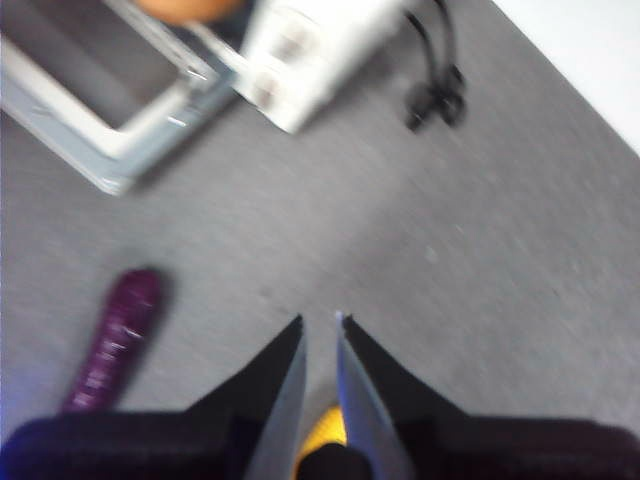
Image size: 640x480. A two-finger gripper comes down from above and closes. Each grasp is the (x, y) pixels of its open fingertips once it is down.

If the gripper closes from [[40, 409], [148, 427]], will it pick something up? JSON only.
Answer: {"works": false, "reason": "slips"}

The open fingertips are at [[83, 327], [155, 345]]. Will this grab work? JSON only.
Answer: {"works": true}

